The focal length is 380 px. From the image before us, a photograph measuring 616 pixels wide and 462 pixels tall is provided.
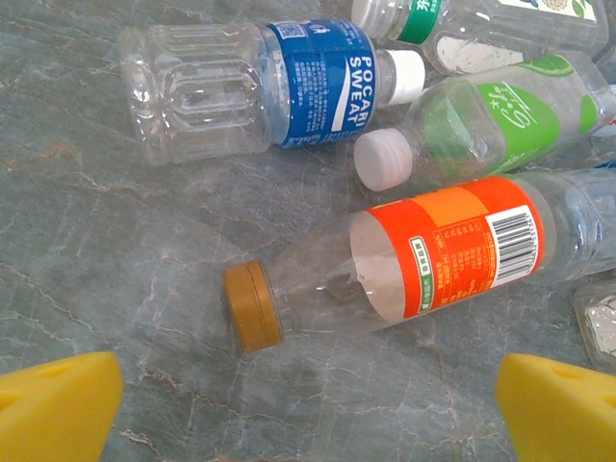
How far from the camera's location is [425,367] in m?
0.208

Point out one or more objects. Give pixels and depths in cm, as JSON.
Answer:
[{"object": "orange-labelled bottle", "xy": [433, 254], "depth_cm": 16.3}, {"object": "ribbed blue-labelled bottle", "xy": [261, 87], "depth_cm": 17.3}, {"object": "green-labelled bottle", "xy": [481, 126], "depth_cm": 19.6}]

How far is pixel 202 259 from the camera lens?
0.200 m

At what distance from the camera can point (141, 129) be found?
16.5cm

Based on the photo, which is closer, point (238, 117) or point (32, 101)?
point (238, 117)

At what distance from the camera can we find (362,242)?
0.542 feet

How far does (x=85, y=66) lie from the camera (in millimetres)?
219

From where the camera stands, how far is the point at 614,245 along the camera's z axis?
7.50 inches

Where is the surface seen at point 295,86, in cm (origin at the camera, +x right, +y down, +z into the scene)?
(-0.4, -6.8, 17.6)

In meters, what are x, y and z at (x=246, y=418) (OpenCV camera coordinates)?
(-0.027, 0.090, 0.181)

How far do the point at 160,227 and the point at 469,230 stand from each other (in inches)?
6.03

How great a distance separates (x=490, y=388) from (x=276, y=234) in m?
0.149

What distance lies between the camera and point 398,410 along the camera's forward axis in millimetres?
197

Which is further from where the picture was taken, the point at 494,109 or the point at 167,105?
the point at 494,109

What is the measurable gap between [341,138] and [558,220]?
0.115 m

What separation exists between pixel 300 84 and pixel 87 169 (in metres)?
0.122

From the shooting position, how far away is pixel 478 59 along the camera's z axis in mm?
253

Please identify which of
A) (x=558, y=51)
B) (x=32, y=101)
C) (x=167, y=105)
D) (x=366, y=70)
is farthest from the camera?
(x=558, y=51)
